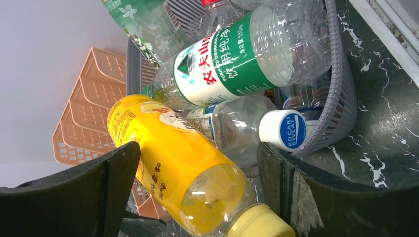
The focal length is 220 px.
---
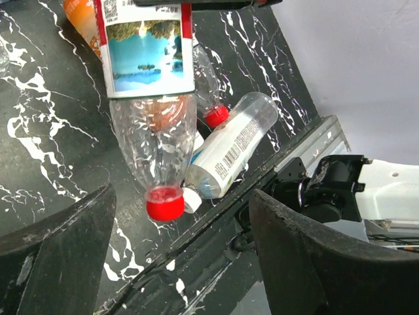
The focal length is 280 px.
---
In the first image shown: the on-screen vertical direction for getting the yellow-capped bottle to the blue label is up
